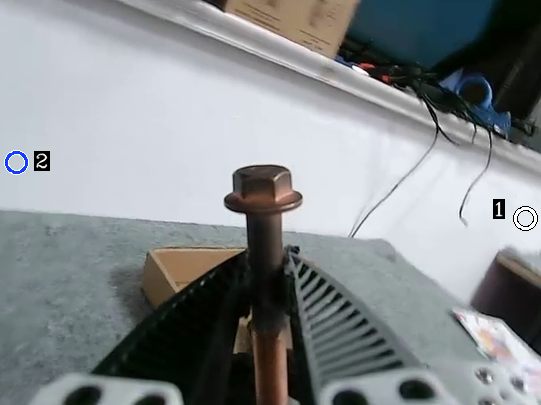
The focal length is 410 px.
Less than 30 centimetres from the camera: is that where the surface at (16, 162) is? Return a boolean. false
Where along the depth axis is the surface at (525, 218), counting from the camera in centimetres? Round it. 106 centimetres
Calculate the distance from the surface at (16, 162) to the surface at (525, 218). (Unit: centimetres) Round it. 112 centimetres
